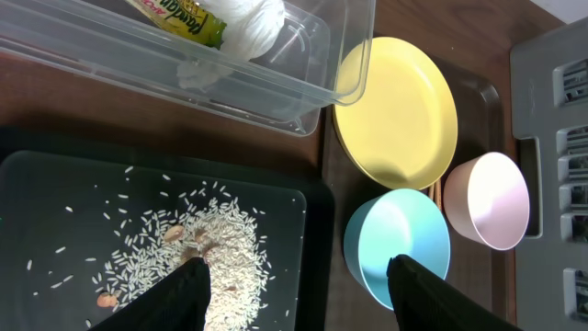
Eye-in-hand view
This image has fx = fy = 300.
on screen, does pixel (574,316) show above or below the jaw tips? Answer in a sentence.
Pixel (574,316) appears below the jaw tips in the photo.
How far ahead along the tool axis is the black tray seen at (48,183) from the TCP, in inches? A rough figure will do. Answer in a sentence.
Ignoring sideways offset, the black tray seen at (48,183) is ahead of the fingertips along the gripper's axis by 5 inches.
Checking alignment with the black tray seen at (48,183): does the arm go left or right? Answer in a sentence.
Relative to the gripper, the black tray seen at (48,183) is on the left.
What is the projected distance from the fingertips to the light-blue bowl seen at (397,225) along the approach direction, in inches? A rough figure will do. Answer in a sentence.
The forward distance from the fingertips along the gripper's axis to the light-blue bowl seen at (397,225) is 8 inches.
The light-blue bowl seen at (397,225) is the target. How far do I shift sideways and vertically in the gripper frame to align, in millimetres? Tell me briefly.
You'd move 114 millimetres to the right and 135 millimetres down.
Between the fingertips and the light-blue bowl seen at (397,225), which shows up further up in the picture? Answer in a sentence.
The light-blue bowl seen at (397,225) is further up in the picture.
